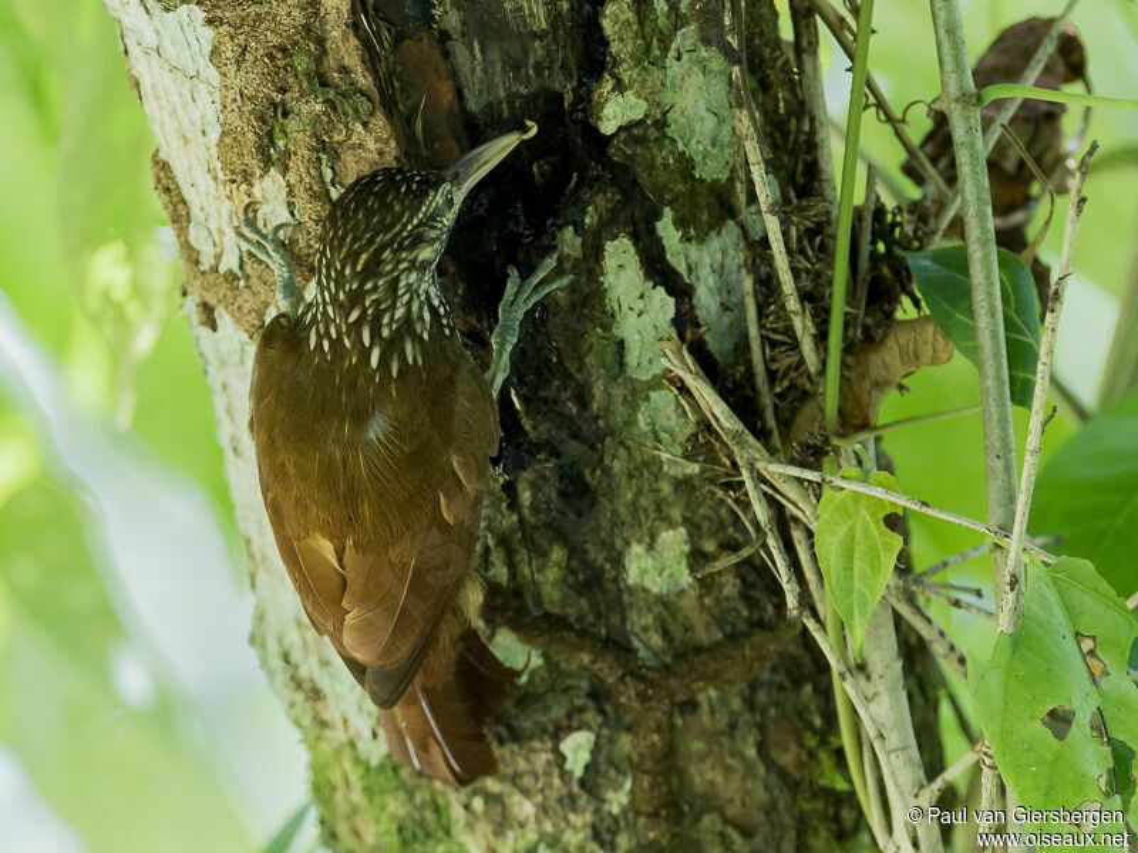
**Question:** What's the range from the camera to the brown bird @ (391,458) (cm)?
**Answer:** ~45.8 centimetres.

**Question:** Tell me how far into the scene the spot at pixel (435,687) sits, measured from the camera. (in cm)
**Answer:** ~49.2 centimetres.

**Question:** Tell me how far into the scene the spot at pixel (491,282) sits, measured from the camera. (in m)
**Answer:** ~0.487 metres.

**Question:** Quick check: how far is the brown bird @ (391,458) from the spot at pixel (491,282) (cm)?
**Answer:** ~6.6 centimetres.

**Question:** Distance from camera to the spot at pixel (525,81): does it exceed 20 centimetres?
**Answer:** Yep.

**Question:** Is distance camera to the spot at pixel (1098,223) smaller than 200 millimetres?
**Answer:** Nope.

